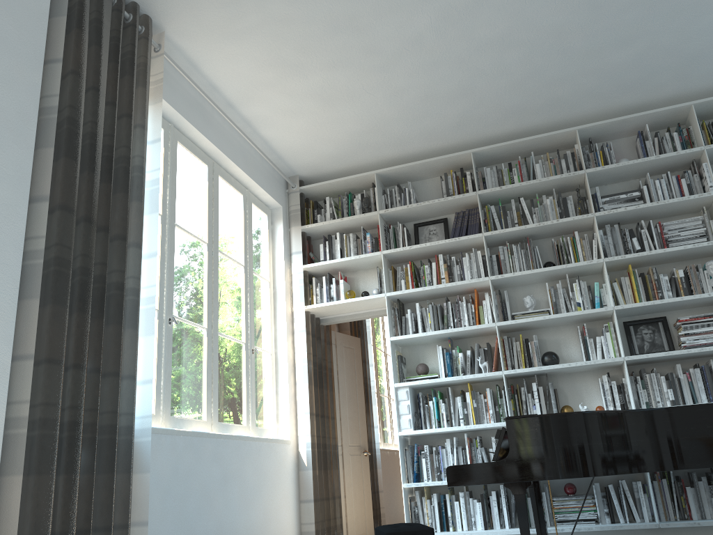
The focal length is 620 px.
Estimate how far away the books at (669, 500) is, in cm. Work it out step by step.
Endpoints: (663, 478), (675, 520)
Real span ≈ 29.6 cm
Span in the image = √((675 − 663)² + (520 − 478)²) = 44 px
Depth = focal length × real span / span in the image = 620 × 29.6 / 44 = 417.1 cm
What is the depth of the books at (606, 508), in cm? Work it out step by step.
Endpoints: (602, 492), (608, 524)
Real span ≈ 22.6 cm
Span in the image = √((608 − 602)² + (524 − 492)²) = 33 px
Depth = focal length × real span / span in the image = 620 × 22.6 / 33 = 424.6 cm
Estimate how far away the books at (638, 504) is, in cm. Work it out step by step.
Endpoints: (634, 481), (641, 522)
Real span ≈ 28.7 cm
Span in the image = √((641 − 634)² + (522 − 481)²) = 42 px
Depth = focal length × real span / span in the image = 620 × 28.7 / 42 = 423.7 cm
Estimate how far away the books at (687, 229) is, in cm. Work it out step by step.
Endpoints: (663, 229), (706, 228)
Real span ≈ 32.2 cm
Span in the image = √((706 − 663)² + (229 − 228)²) = 43 px
Depth = focal length × real span / span in the image = 620 × 32.2 / 43 = 464.3 cm
